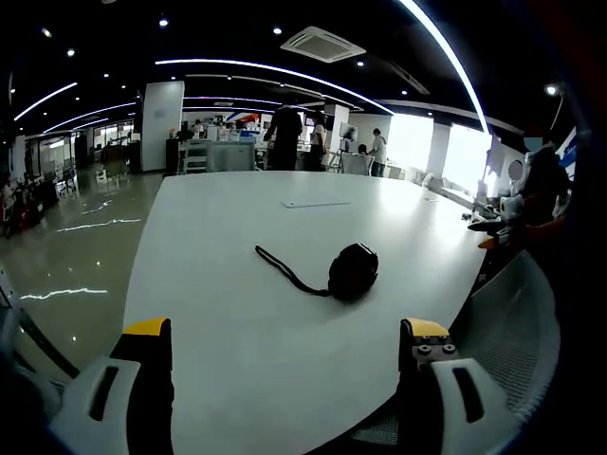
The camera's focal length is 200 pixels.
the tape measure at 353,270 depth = 29.5 cm
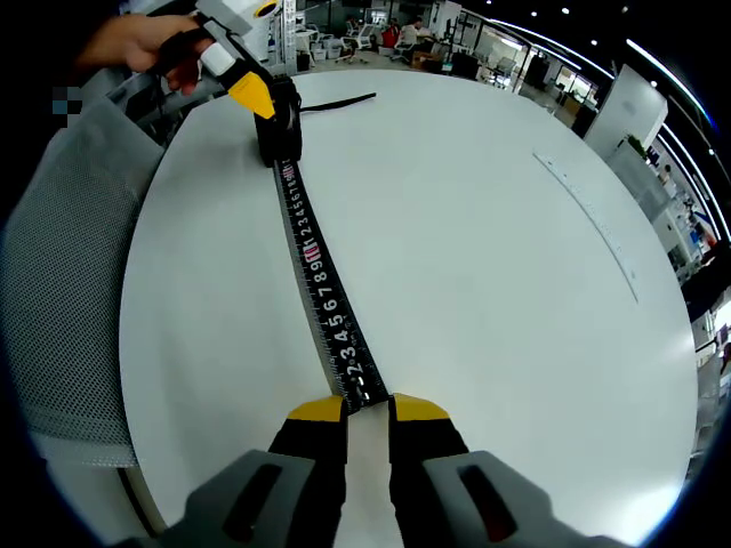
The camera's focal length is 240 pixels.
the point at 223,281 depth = 15.3 cm
